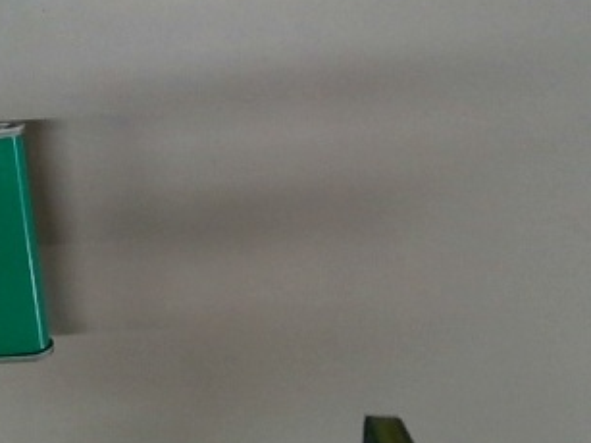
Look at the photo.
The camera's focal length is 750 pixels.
Between the spot at [245, 205] and the spot at [497, 151], how far is it? [metres] No need to be exact. -> 0.18 metres.
How long would a straight line from the spot at [468, 162] to the spot at [370, 262] be? [metres] No need to be exact. -> 0.10 metres.
I'd like to know the distance between the spot at [497, 93] and the spot at [203, 355]. [metres] No need to be exact. -> 0.29 metres.
How much distance separates the camera from the spot at [203, 355]? [metres] No need to be exact. -> 0.58 metres.
In this picture, how far from the camera is the spot at [497, 93]? [metres] No need to be exact. -> 0.54 metres.
does the spot at [497, 151] sit further than 0.8 metres away from the lens
True or false? -> False.
